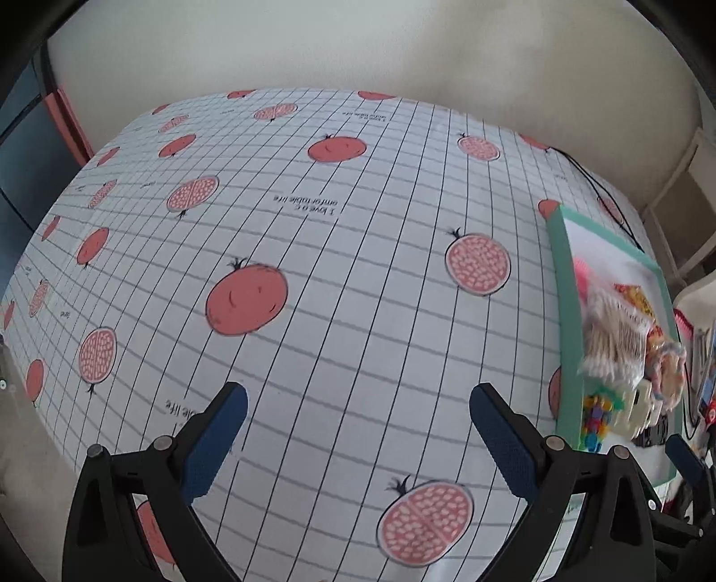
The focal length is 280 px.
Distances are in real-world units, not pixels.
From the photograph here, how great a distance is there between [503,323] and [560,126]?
0.476 meters

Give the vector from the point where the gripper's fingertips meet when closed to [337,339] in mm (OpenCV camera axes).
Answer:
(-13, -13, 65)

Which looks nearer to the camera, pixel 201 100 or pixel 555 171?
pixel 555 171

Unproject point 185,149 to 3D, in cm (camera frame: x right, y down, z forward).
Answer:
(-26.9, -25.0, 31.9)

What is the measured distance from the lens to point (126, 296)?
0.683 feet

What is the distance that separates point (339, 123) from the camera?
0.329 metres

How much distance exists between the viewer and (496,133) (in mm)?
343

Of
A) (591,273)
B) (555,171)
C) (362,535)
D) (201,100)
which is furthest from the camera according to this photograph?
(201,100)

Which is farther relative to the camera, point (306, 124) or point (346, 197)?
point (306, 124)

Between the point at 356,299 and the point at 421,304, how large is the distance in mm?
50

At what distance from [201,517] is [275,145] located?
15.90 inches

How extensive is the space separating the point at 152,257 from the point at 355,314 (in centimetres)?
22.2

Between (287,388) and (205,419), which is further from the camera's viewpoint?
(287,388)

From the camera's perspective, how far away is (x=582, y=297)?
19.3cm

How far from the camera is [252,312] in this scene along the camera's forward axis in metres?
0.203

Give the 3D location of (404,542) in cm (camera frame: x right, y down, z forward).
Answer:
(3.2, 15.7, 13.3)

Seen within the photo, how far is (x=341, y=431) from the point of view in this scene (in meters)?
0.168

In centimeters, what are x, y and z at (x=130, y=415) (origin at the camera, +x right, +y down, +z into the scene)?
(-19.1, 9.0, 16.1)

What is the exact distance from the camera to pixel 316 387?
0.593 feet

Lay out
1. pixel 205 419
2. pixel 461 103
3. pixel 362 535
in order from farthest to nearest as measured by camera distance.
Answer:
1. pixel 461 103
2. pixel 362 535
3. pixel 205 419

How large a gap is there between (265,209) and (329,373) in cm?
17.2

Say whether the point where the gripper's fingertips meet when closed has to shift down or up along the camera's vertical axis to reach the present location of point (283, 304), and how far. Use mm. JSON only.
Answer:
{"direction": "up", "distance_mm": 38}

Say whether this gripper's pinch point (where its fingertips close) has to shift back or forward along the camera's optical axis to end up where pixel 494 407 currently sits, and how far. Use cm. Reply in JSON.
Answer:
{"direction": "back", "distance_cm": 4.3}

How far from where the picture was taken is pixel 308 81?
1.423ft

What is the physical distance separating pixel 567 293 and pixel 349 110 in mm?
390

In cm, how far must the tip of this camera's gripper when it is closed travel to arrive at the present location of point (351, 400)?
5.4

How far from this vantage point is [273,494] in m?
0.147
